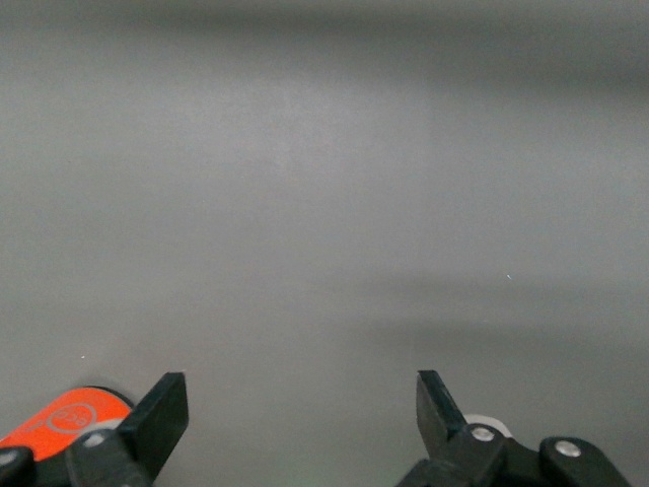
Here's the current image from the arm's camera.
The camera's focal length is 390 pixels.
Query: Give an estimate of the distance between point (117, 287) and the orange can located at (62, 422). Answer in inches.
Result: Somewhere around 8.6 in.
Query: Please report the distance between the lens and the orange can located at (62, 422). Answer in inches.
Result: It's roughly 23.7 in from the lens.
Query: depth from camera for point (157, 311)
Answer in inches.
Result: Point (157, 311) sits about 25.8 in away.
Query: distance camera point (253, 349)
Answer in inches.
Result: It's about 25.6 in away.
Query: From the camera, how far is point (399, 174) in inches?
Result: Its depth is about 23.0 in.
